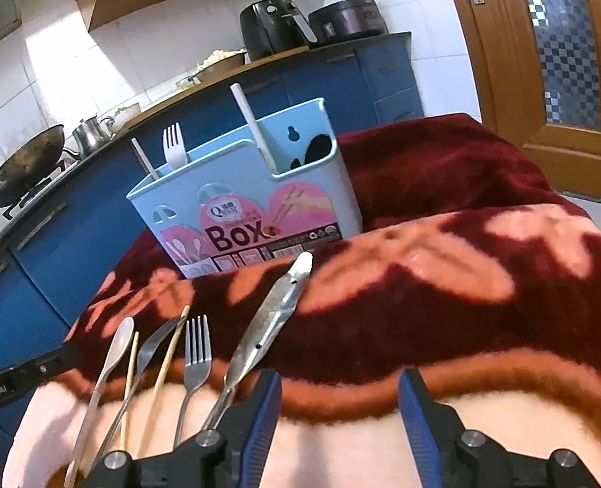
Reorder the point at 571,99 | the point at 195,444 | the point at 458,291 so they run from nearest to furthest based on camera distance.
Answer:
the point at 195,444, the point at 458,291, the point at 571,99

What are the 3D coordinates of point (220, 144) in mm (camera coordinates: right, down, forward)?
(-76, -95, 292)

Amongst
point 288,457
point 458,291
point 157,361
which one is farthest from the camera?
point 157,361

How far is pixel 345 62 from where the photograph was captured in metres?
1.049

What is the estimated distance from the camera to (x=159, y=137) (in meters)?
0.714

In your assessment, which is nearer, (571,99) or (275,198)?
(275,198)

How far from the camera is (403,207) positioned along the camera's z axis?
11.46 inches

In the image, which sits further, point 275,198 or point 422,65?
point 422,65

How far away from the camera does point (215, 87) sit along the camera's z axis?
0.778m

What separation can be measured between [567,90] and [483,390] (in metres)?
1.398

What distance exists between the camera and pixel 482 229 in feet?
0.649

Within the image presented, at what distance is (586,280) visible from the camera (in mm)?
130

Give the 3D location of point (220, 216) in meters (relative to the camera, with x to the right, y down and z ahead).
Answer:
(-0.066, -0.024, 0.262)

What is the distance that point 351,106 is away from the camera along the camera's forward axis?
1113 mm

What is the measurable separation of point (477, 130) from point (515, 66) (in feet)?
3.463

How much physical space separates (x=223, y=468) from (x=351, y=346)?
0.111 m

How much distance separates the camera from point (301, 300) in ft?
0.702

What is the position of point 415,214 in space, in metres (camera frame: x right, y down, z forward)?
(0.103, -0.029, 0.282)

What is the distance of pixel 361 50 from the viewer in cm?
108.6

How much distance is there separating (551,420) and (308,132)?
0.871 ft

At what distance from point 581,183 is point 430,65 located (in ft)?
2.794

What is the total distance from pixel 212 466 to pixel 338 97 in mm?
1162

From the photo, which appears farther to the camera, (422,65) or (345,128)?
(422,65)
